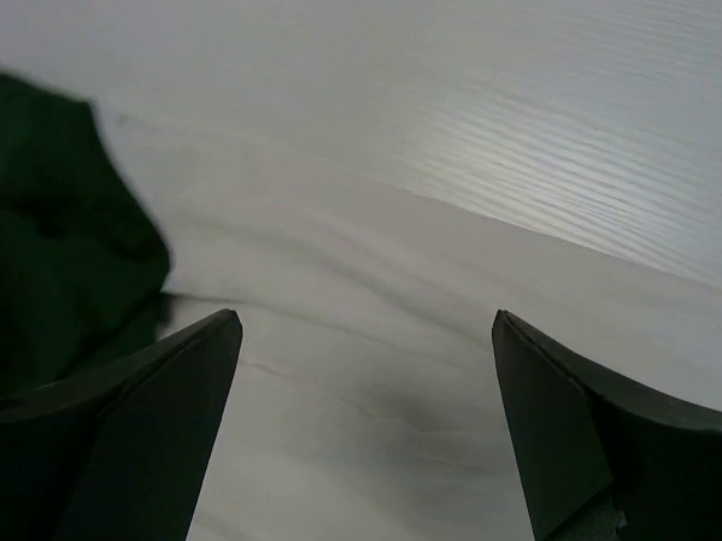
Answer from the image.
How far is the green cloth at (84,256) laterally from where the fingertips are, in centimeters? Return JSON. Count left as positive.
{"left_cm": 19.8}
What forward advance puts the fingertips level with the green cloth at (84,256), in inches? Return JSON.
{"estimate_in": 4.9}
